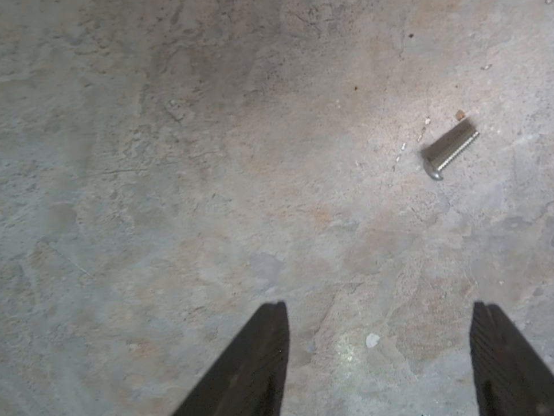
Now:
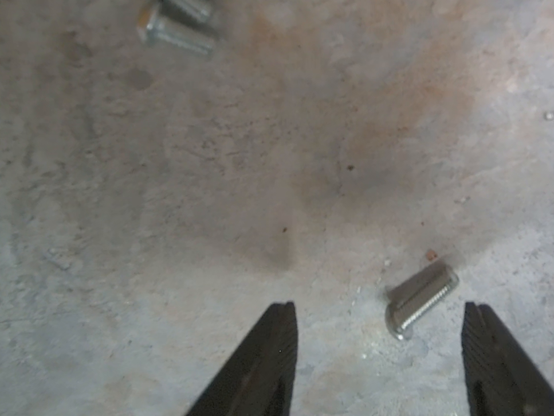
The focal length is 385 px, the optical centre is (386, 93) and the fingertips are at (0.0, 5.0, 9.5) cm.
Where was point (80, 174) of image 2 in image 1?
[212, 32]
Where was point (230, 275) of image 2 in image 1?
[308, 129]
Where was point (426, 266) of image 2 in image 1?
[455, 125]
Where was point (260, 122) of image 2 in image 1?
out of view
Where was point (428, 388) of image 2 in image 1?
[446, 246]
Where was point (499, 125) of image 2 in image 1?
[515, 6]
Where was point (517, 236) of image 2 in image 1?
[522, 100]
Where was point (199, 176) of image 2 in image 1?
[301, 38]
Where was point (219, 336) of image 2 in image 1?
[288, 190]
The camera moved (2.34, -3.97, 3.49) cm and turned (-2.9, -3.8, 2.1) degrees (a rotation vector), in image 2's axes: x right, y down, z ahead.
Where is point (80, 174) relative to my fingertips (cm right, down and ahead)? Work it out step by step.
Same point in image 1: (212, 32)
Lens distortion: small
Corrected for the turn = (212, 32) rotated by (2.9, 3.8, -2.1) degrees = (238, 20)
Shift in x = 238 - 80 = 158 px
Pixels from centre = 238 - 386 = -148 px
Depth = (focal length × move right - pixels from centre × move ahead) / shift = (385 × 2.34 - (-148) × 3.49) / 158 = (900.9 - (-516.52)) / 158 = 1417.42 / 158 = 9.0 cm
Right of the camera = (x - centre x) × depth / focal length = (80 - 386) × 9.0 / 385 = -7.2 cm
Down from the camera = (y - centre y) × depth / focal length = (174 - 93) × 9.0 / 385 = 1.9 cm
From the fingertips = (right, down, depth) - fingertips = (-7.2, 1.9, 9.0) - (0.0, 5.0, 9.5) = (-7.2, -3.1, -0.5) cm
Between the fingers? no
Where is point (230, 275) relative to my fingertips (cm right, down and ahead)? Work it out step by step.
Same point in image 1: (308, 129)
Lens distortion: small
Corrected for the turn = (308, 129) rotated by (2.9, 3.8, -2.1) degrees = (335, 111)
Shift in y = 111 - 275 = -164 px
Pixels from centre = 111 - 93 = 18 px
Depth = (focal length × move down - pixels from centre × move ahead) / shift = (385 × (-3.97) - 18 × 3.49) / (-164) = (-1528.45 - 62.82) / (-164) = -1591.27 / (-164) = 9.7 cm
Right of the camera ≈ -3.9 cm
Down from the camera ≈ 4.3 cm
From the fingertips = (right, down, depth) - fingertips = (-3.9, 4.3, 9.7) - (0.0, 5.0, 9.5) = (-3.9, -0.7, 0.2) cm
Between the fingers? maybe
